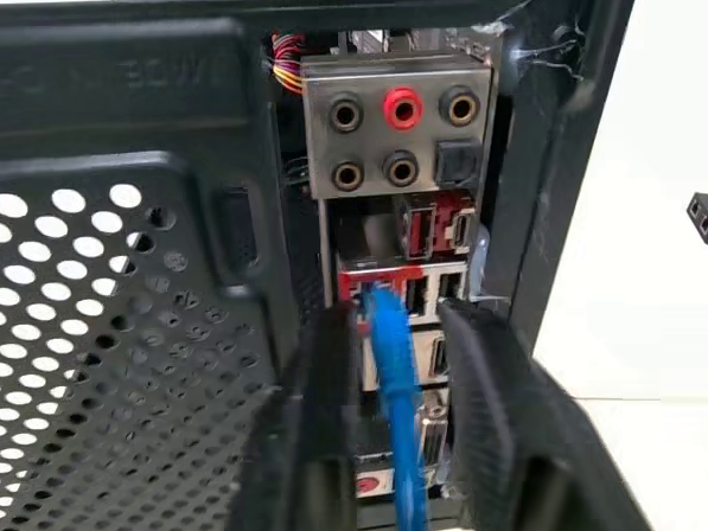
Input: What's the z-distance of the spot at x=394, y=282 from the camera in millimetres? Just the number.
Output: 115
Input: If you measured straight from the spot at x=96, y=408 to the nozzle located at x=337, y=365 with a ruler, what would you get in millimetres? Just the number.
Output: not in this picture
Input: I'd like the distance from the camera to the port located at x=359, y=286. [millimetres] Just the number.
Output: 115
